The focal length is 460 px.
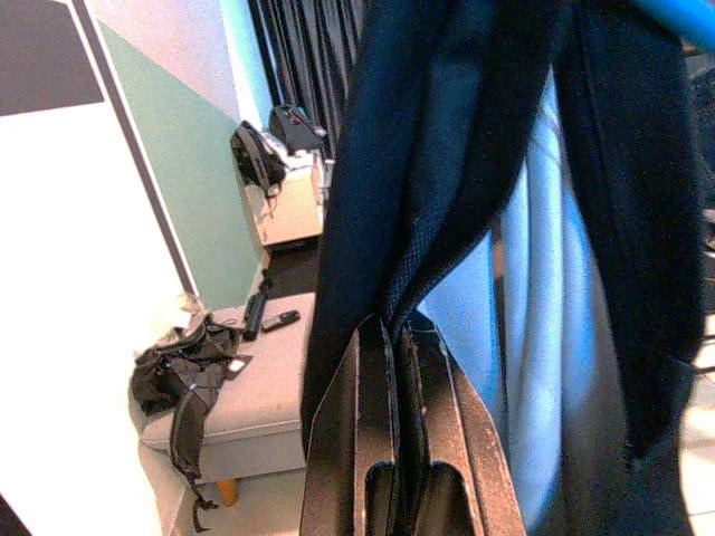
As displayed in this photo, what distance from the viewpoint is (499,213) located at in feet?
0.335

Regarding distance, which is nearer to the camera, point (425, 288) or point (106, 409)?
point (425, 288)

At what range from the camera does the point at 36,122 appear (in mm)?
860

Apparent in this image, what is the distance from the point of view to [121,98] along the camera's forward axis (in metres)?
1.179

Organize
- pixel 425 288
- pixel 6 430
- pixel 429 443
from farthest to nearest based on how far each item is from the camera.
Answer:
pixel 6 430 > pixel 425 288 > pixel 429 443

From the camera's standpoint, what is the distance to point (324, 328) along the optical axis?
0.331 feet

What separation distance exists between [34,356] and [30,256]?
0.177 meters

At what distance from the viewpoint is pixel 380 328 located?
0.312 feet

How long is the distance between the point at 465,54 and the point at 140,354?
1.093 metres

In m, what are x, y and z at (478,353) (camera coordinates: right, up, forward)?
(0.028, -0.021, 0.105)

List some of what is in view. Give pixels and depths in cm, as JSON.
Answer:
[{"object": "grey bench", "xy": [257, 391], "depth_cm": 99.1}, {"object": "black bag", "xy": [179, 380], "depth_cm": 97.2}, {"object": "dark fabric", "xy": [446, 168], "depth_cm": 10.5}]

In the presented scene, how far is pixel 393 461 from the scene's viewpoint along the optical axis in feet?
0.212

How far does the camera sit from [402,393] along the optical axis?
0.081 meters

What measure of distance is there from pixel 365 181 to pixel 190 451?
98.6 centimetres

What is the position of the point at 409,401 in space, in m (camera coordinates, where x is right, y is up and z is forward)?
(0.008, -0.023, 0.077)

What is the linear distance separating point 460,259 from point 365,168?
0.029m

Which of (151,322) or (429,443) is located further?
(151,322)

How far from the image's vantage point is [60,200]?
2.904ft
